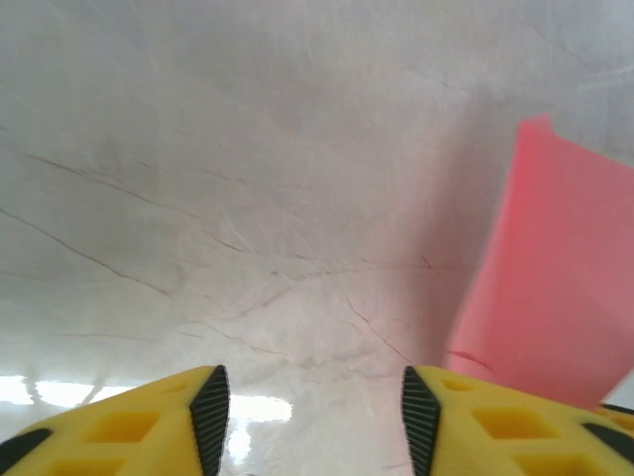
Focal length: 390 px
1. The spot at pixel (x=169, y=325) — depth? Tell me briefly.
The distance between the lens and the spot at pixel (x=169, y=325) is 12.9 centimeters.
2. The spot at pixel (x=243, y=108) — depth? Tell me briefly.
The distance between the lens and the spot at pixel (x=243, y=108) is 13.0 centimeters.
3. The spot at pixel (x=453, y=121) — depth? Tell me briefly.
The distance between the lens and the spot at pixel (x=453, y=121) is 17.4 centimeters.
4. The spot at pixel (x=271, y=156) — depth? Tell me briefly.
The distance between the lens and the spot at pixel (x=271, y=156) is 13.7 centimeters.
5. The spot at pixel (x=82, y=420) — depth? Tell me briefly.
The distance between the lens and the spot at pixel (x=82, y=420) is 6.5 centimeters.
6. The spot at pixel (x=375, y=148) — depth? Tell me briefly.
The distance between the lens and the spot at pixel (x=375, y=148) is 15.7 centimeters.
